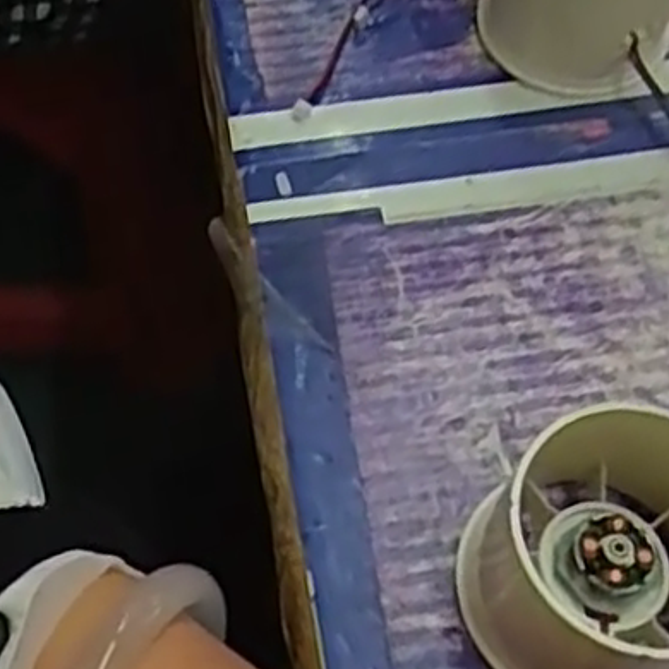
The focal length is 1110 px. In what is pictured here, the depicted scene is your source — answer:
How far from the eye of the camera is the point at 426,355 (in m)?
0.296

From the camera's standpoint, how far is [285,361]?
29.4 centimetres

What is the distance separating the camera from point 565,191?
0.321m

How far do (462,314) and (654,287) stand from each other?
5.2 centimetres

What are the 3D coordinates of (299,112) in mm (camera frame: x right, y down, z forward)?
(-11, -66, 330)

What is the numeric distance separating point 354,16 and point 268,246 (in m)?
0.087

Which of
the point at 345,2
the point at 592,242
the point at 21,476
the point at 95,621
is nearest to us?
the point at 95,621

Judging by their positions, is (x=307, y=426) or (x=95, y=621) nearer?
(x=95, y=621)

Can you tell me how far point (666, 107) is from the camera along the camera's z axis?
332mm

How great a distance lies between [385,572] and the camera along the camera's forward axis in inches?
10.65

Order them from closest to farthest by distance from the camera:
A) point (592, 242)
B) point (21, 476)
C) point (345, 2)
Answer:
1. point (21, 476)
2. point (592, 242)
3. point (345, 2)

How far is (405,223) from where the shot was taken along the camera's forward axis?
31.6cm

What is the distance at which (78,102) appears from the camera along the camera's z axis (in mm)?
798

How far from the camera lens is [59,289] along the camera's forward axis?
986 millimetres

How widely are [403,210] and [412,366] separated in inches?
1.94

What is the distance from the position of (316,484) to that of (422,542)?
29 millimetres

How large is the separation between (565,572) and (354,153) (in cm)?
13.4

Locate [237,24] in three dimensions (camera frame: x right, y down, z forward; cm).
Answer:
(-3.1, -9.8, 34.5)

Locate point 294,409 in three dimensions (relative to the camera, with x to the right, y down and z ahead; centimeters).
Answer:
(-1.1, 1.9, 28.8)

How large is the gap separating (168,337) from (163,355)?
2.4cm

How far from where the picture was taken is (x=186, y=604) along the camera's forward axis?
24.3 centimetres

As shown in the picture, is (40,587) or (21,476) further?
(21,476)
